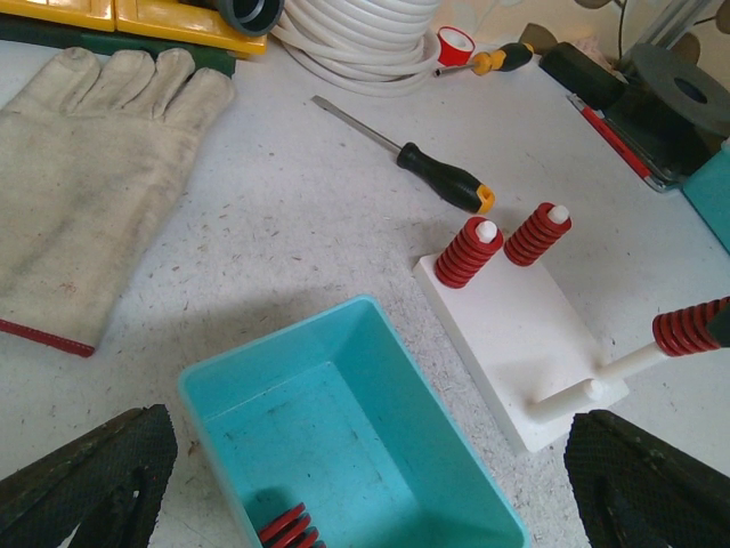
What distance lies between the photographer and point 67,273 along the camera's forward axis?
0.25 meters

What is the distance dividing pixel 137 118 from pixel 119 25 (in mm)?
105

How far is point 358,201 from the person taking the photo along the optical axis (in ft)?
1.25

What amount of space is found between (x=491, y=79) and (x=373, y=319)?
46.1cm

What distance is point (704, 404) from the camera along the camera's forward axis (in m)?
0.39

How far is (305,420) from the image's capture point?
0.27 meters

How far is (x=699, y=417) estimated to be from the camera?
38.3 centimetres

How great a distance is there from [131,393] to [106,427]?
7.44 inches

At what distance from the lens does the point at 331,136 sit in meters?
0.41

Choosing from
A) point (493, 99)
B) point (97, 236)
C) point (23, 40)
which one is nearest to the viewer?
point (97, 236)

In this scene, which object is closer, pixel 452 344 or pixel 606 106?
pixel 452 344

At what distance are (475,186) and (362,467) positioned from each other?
10.08 inches

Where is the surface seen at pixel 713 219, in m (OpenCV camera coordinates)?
(0.431, -0.075, 0.554)

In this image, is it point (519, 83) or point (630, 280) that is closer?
point (630, 280)

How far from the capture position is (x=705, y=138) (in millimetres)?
624

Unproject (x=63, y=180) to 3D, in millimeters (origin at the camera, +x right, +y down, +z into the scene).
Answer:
(-197, -63, 280)

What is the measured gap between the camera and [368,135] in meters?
0.43

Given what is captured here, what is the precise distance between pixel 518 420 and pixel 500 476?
3.9 cm

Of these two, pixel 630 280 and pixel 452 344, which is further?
pixel 630 280

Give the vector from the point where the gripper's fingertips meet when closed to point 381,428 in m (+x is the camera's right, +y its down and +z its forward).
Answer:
(0.005, 0.057, 0.176)

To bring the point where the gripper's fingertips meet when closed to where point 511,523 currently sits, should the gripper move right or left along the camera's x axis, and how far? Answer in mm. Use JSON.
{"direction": "right", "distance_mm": 65}

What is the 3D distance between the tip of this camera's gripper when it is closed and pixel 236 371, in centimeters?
14.4

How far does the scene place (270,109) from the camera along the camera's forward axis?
1.330 ft

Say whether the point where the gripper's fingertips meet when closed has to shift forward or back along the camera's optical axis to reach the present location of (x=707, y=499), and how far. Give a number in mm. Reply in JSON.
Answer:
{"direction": "back", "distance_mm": 35}

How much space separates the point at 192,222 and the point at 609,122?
56.7 cm

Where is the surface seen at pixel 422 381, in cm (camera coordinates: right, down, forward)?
(2.6, 5.2, 22.8)

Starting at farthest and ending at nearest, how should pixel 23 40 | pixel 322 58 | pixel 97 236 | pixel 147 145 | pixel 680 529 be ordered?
pixel 322 58
pixel 23 40
pixel 147 145
pixel 97 236
pixel 680 529
